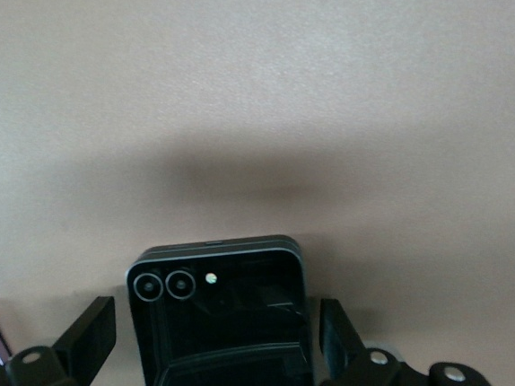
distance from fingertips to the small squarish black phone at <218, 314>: 3 cm
